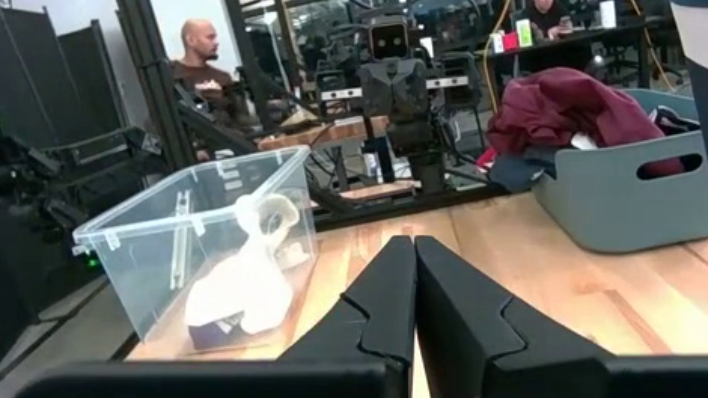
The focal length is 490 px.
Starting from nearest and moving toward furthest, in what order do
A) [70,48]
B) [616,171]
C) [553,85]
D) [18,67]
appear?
[616,171], [553,85], [18,67], [70,48]

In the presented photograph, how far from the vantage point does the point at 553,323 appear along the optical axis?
2.58 inches

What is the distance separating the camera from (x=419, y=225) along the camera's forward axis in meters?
0.701

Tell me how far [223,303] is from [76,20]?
3.876 m

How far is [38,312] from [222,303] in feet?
10.028

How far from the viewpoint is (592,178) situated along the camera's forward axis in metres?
0.462

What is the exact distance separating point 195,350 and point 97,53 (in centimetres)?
365.5

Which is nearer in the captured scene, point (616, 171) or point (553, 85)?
point (616, 171)

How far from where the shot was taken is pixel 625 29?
4012 millimetres

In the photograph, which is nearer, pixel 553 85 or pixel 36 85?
pixel 553 85

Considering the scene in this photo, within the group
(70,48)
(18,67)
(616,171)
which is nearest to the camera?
(616,171)

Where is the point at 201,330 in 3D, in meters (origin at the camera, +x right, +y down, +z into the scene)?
(-0.152, 0.132, 0.502)

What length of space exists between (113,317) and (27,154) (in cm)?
231.0

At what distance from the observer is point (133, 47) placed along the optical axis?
0.698 metres

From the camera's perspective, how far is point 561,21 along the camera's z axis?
4.185 metres

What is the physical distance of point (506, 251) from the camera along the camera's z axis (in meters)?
0.561

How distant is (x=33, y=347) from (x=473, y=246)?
2.843 meters

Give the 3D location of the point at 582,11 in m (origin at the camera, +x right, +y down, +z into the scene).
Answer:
(2.011, -1.649, 4.138)

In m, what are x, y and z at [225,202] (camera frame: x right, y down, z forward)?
(-0.183, 0.005, 0.711)

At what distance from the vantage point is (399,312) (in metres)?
0.071

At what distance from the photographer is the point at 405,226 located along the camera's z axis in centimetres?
70.8

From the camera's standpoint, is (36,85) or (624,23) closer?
(36,85)

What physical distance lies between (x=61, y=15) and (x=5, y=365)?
235.2 centimetres
